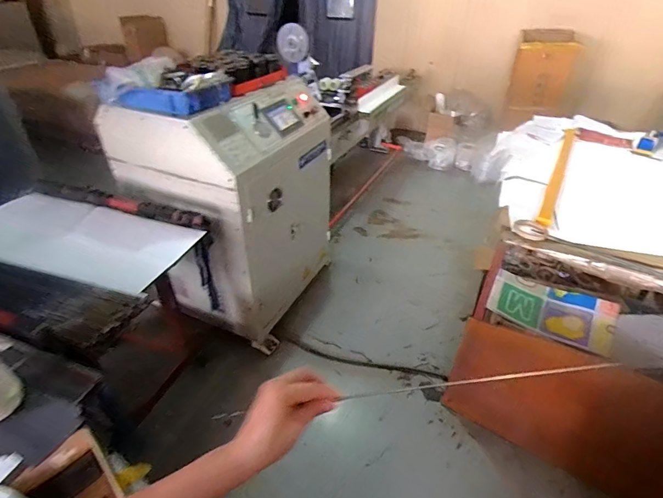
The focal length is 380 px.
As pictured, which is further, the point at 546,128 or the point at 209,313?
the point at 546,128

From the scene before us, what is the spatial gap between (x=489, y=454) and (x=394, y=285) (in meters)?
1.056

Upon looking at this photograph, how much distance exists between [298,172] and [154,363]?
0.981 meters

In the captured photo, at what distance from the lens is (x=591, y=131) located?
1807mm

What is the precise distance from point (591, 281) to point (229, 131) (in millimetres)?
1807

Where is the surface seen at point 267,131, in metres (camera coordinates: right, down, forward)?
(-0.262, -0.475, 1.538)

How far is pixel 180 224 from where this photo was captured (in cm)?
135.3

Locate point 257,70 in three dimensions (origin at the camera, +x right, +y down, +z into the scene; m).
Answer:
(-0.327, -0.782, 1.665)

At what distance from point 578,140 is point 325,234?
1.319 meters

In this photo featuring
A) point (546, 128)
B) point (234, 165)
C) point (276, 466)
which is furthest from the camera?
point (546, 128)

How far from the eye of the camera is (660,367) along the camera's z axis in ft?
4.675

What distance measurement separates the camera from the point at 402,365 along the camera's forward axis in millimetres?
1888

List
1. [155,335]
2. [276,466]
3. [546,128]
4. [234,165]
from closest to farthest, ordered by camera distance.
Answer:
[234,165], [276,466], [155,335], [546,128]

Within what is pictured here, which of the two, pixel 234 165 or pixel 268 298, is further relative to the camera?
pixel 268 298

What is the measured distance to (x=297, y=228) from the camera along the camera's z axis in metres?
1.870

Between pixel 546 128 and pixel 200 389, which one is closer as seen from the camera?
pixel 200 389

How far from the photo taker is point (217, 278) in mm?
1495

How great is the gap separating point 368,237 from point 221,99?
1.709m

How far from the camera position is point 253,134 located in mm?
1406

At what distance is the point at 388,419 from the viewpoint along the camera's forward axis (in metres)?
1.653

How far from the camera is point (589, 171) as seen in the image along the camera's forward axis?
1.589 meters

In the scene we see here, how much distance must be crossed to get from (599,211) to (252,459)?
1.476 meters

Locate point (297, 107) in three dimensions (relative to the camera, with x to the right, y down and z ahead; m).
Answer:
(-0.146, -0.613, 1.644)
